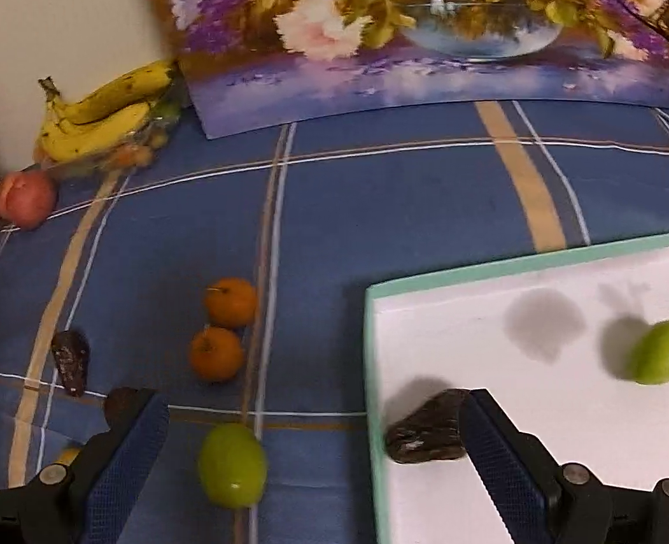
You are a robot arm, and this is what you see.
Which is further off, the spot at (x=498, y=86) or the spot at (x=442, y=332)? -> spot at (x=498, y=86)
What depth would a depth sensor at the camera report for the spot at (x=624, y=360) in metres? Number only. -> 0.196
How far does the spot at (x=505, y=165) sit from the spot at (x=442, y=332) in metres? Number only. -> 0.159
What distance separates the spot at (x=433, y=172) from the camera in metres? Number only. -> 0.307
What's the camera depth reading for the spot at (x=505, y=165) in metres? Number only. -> 0.295
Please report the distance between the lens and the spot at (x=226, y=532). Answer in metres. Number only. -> 0.188
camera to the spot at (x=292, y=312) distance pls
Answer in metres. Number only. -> 0.263
